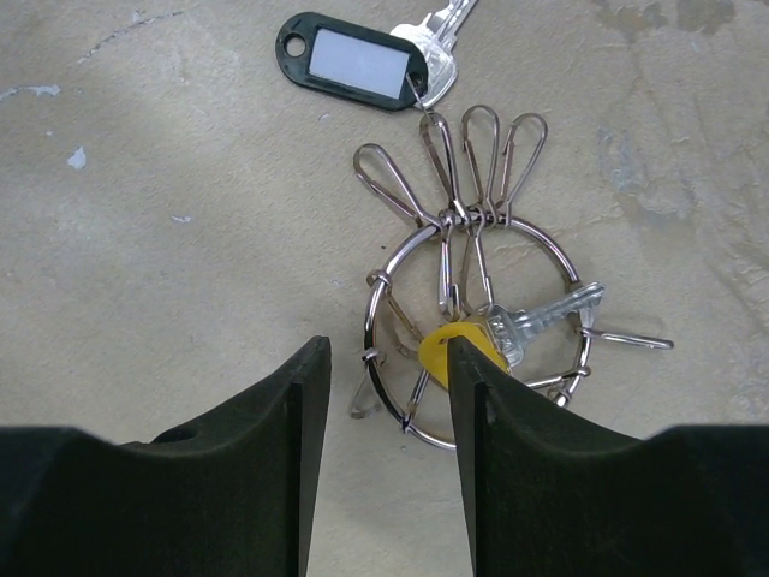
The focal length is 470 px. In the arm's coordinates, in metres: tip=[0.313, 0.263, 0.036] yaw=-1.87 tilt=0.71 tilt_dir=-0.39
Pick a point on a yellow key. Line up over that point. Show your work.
Yellow key: pixel (434, 349)
Going straight down, the gripper lands at: (384, 325)
Gap right in the image ≈ 0.014 m
Gap up in the image ≈ -0.003 m
Image right, in the arm's axes = (cos(yaw), sin(yaw)) = (cos(-1.87), sin(-1.87)) = (-0.295, -0.956)
Image up, in the arm's axes = (-sin(yaw), cos(yaw)) = (0.956, -0.295)
Move = gap right * image right + gap up * image up = 0.014 * (-0.295, -0.956) + (-0.003) * (0.956, -0.295) = (-0.007, -0.012) m
Goal = tip + move = (0.313, 0.263) + (-0.007, -0.012) = (0.306, 0.251) m
Length of the move = sqrt((-0.007)^2 + (-0.012)^2) = 0.014 m
Lined up to begin with (within 0.02 m)? 0.014 < 0.02, so yes
